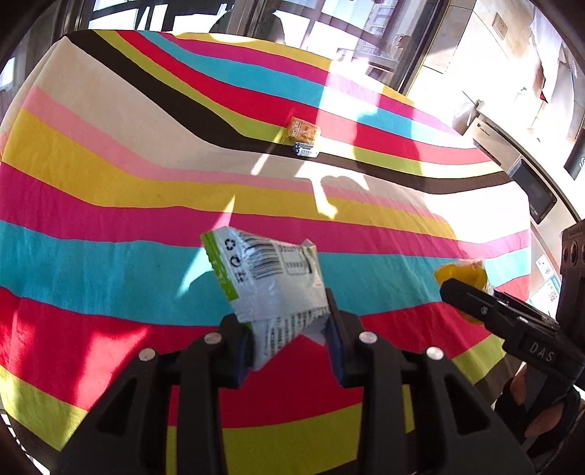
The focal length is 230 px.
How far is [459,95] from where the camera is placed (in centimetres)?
45.5

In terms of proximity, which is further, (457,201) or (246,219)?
(457,201)

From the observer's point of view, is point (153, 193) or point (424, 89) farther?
point (424, 89)

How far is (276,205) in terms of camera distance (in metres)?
0.229

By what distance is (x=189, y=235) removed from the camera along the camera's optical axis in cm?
17.2

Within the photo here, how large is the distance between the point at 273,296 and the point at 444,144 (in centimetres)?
63.5

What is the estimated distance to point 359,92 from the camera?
407 mm

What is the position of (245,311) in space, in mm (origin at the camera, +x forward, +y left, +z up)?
(77, 17, -26)

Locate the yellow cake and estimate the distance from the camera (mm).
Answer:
(464,272), 126 mm

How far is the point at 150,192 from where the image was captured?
0.614 ft

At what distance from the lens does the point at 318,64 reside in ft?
1.192

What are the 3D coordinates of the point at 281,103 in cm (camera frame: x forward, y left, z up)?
(35.5, 1.9, 24.9)

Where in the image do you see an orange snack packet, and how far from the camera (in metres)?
[302, 130], 0.331 metres

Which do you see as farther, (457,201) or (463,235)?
(457,201)

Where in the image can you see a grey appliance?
[512,153]

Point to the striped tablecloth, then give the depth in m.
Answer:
[109,205], 0.160 m

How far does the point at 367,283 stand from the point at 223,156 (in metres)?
0.226

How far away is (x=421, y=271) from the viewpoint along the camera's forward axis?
23.0 centimetres

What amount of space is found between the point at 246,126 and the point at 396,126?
356 millimetres

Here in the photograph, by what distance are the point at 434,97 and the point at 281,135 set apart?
0.521 m

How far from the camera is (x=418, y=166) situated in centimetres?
43.3
